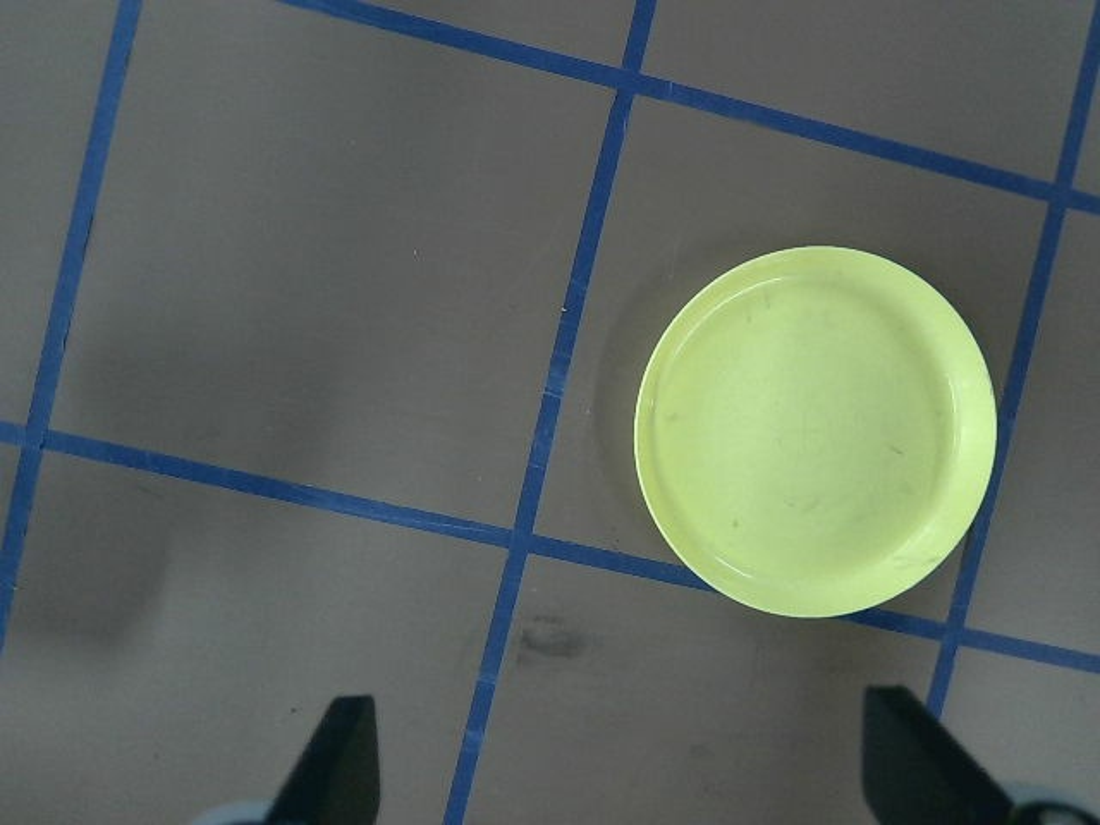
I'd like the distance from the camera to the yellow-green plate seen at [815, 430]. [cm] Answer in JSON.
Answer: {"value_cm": 41}
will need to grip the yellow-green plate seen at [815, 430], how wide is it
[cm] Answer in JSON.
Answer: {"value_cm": 18}
